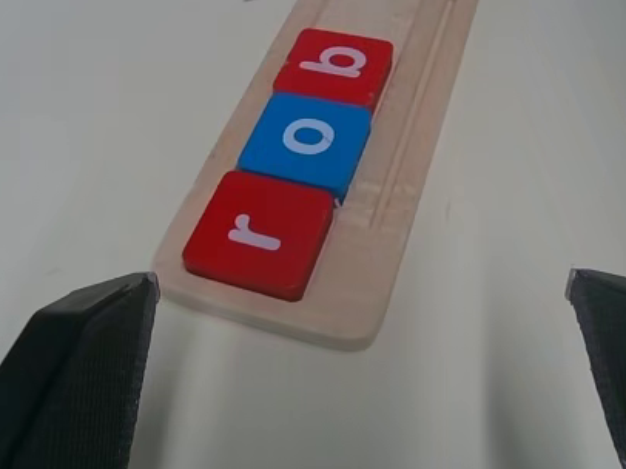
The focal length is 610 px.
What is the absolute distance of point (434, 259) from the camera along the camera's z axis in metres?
0.139

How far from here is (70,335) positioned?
74mm

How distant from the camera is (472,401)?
0.121m

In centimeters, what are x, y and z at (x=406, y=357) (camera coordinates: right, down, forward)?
(1.9, 2.6, 12.7)

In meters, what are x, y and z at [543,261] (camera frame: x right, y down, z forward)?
(0.053, 0.006, 0.139)

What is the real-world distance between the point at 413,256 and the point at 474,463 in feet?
0.153

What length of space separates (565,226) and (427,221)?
0.033 meters

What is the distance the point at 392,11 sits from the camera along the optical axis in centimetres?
19.0

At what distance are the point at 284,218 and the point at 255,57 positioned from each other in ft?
0.235

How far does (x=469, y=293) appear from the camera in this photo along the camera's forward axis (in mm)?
134

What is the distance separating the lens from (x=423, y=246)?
141 mm

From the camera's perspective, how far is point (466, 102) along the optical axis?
0.168 metres

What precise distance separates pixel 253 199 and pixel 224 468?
0.058 metres

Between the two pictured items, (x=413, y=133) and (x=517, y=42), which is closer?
(x=413, y=133)

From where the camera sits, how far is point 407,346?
128 mm

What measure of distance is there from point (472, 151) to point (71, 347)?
0.116m

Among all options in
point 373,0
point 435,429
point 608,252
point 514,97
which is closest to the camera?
point 435,429

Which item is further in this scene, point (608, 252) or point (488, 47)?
point (488, 47)

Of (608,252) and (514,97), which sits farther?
(514,97)

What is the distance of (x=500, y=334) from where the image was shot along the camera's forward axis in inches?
5.08

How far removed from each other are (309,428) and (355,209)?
0.051 m

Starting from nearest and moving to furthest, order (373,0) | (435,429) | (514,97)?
(435,429) < (514,97) < (373,0)

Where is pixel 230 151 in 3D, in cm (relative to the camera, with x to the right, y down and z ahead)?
(-2.1, -2.1, 15.5)
